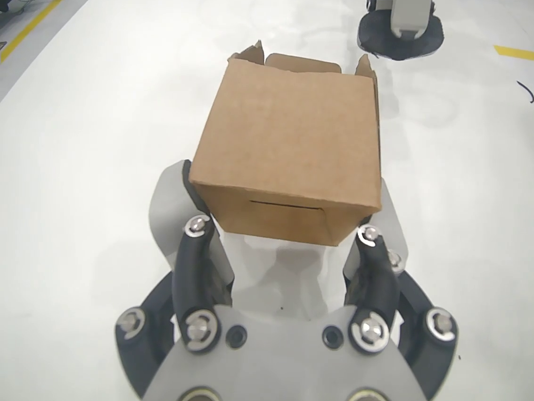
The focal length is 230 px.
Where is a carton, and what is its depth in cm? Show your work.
Position in the image: (292, 137)
Edges: (198, 146), (380, 153)
Apparent size = √((380 - 198)² + (153 - 146)²) = 182 px
Real size ≈ 7.9 cm
Depth = focal length × real size / apparent size = 230 × 7.9 / 182 = 10.0 cm
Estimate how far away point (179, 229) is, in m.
0.087
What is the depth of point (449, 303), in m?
0.144
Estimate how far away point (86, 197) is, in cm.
16.3
